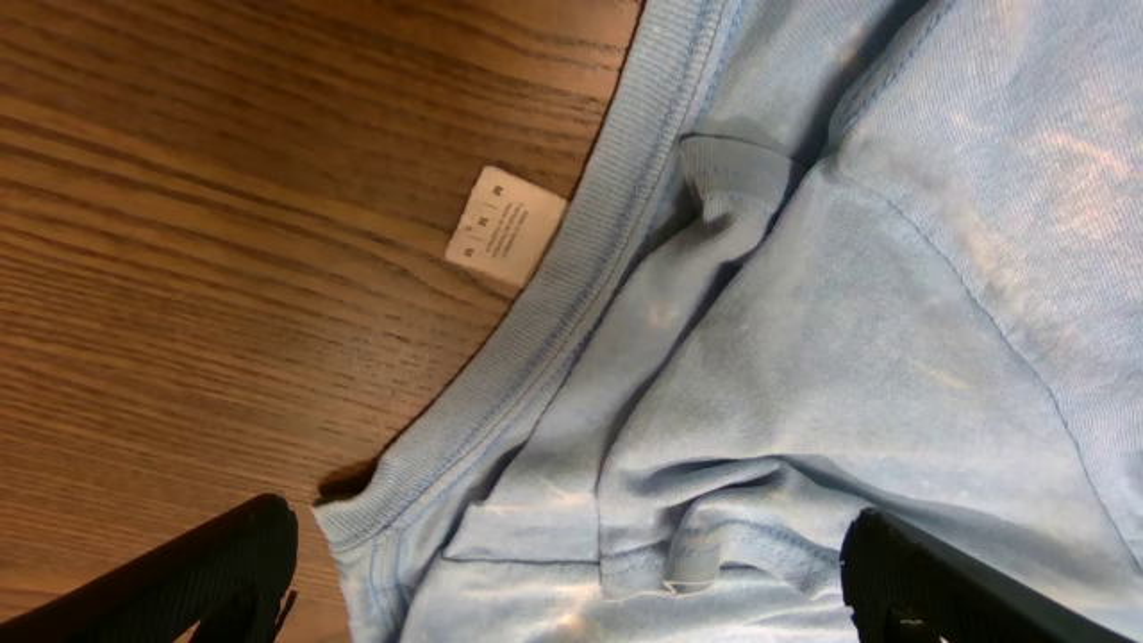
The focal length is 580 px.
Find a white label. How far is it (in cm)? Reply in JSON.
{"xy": [513, 213], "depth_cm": 14.5}
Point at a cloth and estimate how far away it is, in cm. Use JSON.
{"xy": [818, 333], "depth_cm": 14.5}
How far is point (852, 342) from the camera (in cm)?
14.6
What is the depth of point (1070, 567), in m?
0.199
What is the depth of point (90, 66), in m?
0.125
